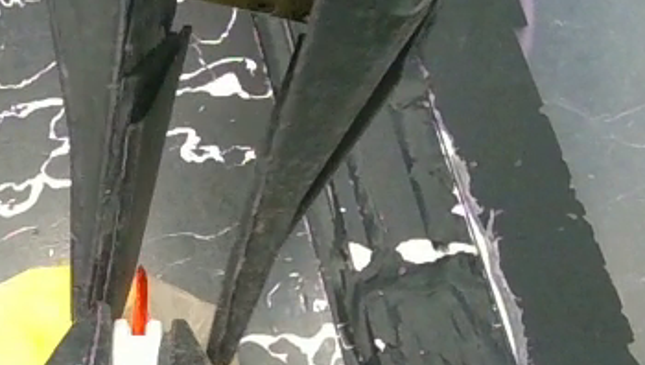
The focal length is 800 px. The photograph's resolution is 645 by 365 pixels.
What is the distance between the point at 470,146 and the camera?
44.2 centimetres

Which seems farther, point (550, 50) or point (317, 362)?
point (550, 50)

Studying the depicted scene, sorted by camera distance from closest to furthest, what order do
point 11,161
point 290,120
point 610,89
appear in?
point 290,120 < point 11,161 < point 610,89

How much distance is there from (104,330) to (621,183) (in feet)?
1.182

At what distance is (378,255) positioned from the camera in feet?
1.367

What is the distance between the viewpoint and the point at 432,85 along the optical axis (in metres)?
0.455

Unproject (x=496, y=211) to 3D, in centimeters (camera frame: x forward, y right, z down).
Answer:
(42.8, 8.4, 1.5)

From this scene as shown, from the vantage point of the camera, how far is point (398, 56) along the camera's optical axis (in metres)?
0.129

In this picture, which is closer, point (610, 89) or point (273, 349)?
point (273, 349)

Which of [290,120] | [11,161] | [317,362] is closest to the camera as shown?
[290,120]

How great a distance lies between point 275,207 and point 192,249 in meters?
0.278

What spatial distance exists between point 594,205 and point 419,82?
0.108 m

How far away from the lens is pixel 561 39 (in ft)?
1.559

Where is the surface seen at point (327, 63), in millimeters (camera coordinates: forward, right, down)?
(125, 0, -18)

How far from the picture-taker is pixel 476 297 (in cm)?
41.1

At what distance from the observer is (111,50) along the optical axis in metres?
0.124

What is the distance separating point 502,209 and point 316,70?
317mm

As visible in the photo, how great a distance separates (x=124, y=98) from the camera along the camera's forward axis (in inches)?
5.24

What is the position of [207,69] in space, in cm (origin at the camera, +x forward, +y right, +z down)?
(45.2, -6.6, -6.4)

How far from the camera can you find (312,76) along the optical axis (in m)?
0.126

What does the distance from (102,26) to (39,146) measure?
0.329m

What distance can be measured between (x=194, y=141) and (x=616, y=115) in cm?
22.0

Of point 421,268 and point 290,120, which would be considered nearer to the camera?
point 290,120
